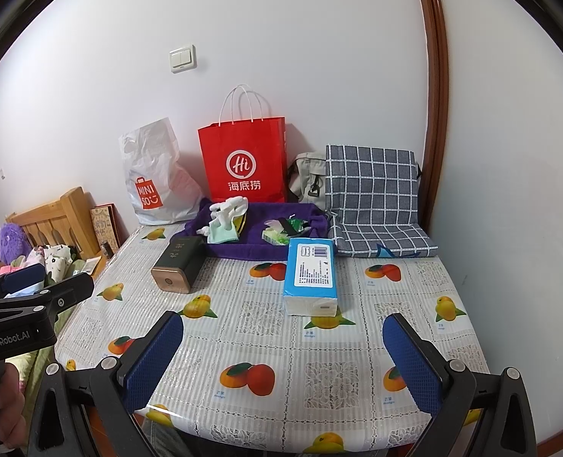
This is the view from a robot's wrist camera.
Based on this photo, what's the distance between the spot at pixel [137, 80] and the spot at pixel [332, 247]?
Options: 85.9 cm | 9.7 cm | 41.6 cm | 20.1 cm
85.9 cm
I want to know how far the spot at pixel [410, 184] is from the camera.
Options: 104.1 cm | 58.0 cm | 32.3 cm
58.0 cm
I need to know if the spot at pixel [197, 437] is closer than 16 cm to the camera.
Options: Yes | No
No
